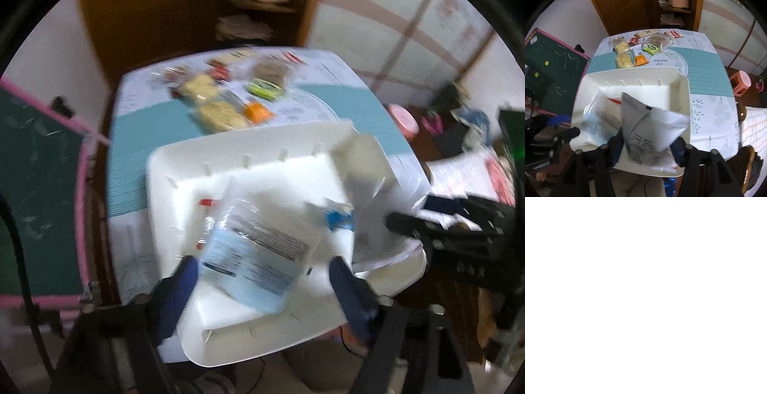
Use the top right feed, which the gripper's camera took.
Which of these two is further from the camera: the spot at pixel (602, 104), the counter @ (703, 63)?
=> counter @ (703, 63)
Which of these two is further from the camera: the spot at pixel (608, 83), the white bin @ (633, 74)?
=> spot at pixel (608, 83)
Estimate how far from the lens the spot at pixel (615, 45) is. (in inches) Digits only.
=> 13.7
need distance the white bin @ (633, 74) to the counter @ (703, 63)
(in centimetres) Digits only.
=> 27.7
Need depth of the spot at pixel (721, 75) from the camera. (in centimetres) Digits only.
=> 26.7
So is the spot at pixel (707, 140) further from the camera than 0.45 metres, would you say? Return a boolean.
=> False
